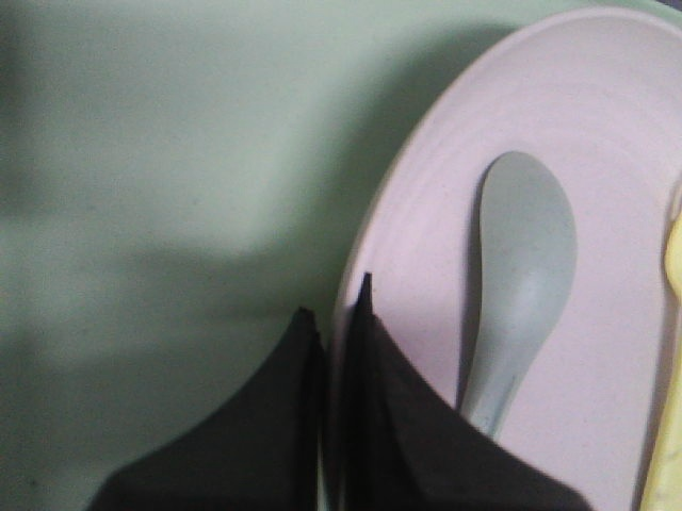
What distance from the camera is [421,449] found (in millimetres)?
68

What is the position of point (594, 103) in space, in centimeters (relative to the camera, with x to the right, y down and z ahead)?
(9.0, -4.6, 18.8)

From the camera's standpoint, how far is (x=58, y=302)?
0.11 metres

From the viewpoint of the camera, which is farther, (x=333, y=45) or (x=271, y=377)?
(x=333, y=45)

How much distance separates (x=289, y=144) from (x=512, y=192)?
0.07m

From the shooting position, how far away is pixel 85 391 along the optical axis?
115 mm

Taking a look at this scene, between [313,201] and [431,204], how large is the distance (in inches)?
1.43

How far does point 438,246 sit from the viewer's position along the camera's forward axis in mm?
161

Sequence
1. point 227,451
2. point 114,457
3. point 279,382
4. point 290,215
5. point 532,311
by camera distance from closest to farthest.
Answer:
point 227,451
point 279,382
point 114,457
point 290,215
point 532,311

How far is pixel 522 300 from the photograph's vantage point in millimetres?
166

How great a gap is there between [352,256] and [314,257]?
1.07 inches

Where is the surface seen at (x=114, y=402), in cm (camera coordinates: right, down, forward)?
(-5.1, 3.8, 11.8)

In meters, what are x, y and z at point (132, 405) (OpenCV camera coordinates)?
(-0.048, 0.040, 0.120)

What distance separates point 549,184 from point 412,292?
0.06 metres

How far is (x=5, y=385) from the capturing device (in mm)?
106

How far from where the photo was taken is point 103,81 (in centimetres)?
12.1

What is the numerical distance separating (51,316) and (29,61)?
5.5 centimetres

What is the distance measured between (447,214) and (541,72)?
0.185ft

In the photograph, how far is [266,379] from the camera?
9.0 cm

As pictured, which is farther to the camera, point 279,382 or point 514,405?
point 514,405

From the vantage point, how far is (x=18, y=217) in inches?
4.30

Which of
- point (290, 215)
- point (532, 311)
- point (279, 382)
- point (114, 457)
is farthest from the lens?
point (532, 311)

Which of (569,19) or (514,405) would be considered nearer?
(569,19)
